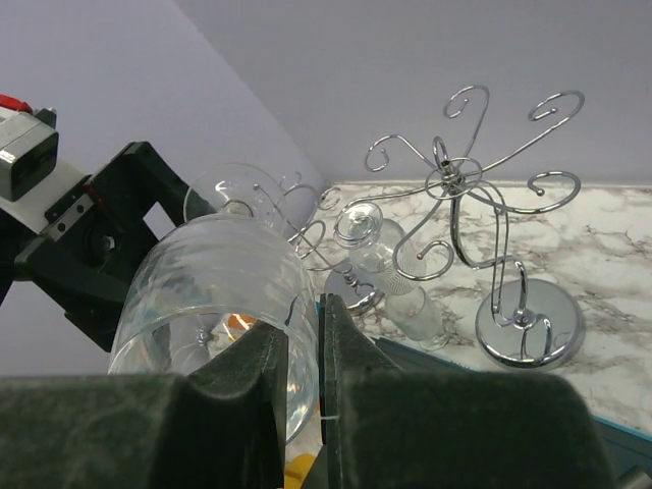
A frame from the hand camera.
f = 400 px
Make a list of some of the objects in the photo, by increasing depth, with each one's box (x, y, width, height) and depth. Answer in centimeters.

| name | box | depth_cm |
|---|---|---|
| clear glass bottle | [109, 214, 210, 227] | 12.8 |
| clear glass bottle | [334, 203, 91, 92] | 40.5 |

